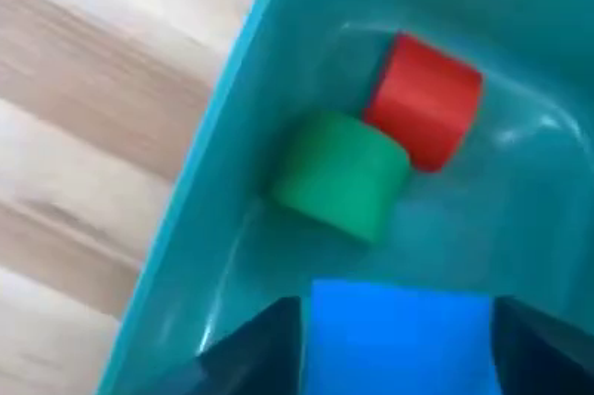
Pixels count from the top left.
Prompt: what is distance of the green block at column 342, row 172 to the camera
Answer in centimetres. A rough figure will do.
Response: 14 centimetres

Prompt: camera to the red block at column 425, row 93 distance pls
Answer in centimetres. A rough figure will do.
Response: 15 centimetres

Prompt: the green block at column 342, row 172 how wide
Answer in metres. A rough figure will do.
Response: 0.04 metres

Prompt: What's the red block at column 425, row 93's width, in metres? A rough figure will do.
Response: 0.03 metres

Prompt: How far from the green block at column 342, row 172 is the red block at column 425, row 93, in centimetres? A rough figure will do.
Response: 4 centimetres

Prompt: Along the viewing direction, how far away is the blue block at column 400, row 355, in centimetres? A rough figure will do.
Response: 11 centimetres

